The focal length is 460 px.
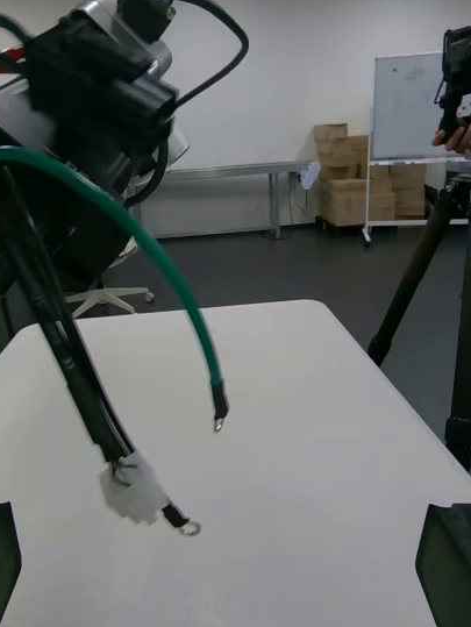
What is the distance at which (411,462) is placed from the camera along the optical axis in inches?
22.91

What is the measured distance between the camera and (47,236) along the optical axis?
0.741 ft

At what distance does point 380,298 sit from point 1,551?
327.1cm

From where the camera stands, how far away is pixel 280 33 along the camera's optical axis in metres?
4.279

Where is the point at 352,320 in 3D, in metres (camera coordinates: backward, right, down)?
(-2.882, 0.733, 0.042)

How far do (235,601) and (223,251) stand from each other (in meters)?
4.219

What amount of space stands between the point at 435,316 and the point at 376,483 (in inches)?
106.92

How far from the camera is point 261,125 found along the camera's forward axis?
14.764 ft

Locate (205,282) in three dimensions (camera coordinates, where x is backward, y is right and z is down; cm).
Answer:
(-369.0, -24.5, -25.6)

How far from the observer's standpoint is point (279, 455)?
23.84 inches

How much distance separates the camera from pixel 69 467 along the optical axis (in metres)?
0.600

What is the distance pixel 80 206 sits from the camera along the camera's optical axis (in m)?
0.216

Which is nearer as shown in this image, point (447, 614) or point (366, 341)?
point (447, 614)

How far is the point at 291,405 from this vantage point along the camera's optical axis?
71.5 centimetres

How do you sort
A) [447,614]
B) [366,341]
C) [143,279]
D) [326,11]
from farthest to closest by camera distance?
[326,11] → [143,279] → [366,341] → [447,614]

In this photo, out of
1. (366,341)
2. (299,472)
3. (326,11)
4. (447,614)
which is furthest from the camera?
(326,11)

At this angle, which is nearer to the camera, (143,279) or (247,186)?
(143,279)

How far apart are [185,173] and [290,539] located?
4.254 m

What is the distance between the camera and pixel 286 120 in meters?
4.521

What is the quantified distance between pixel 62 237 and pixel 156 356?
0.682 metres

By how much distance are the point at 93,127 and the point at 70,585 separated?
0.420 metres

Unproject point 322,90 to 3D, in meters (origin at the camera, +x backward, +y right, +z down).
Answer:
(-4.489, 0.873, -2.236)

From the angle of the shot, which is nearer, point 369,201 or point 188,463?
point 188,463
